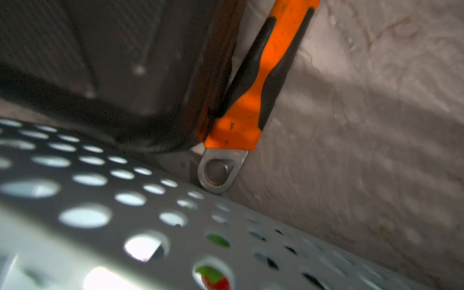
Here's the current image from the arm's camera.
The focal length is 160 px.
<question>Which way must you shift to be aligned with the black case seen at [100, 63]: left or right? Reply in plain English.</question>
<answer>In the photo, the black case seen at [100, 63] is found to the left of the gripper.</answer>
